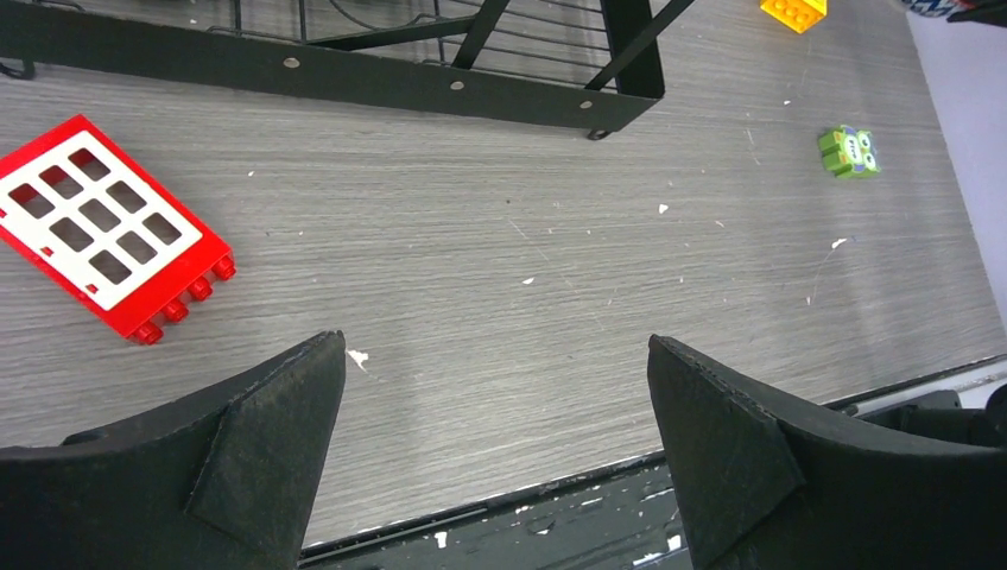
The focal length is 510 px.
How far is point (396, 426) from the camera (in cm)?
31.1
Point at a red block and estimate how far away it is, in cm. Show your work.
Pixel: (95, 222)
Edge pixels: (58, 283), (152, 177)
Size in pixels = sqrt((152 - 58)^2 + (283 - 177)^2) = 142 px
Real size ≈ 6.5 cm
Distance from the camera = focal length * real size / size in pixels = 510 * 6.5 / 142 = 23.3 cm
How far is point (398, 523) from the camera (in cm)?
30.0
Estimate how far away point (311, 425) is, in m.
0.12
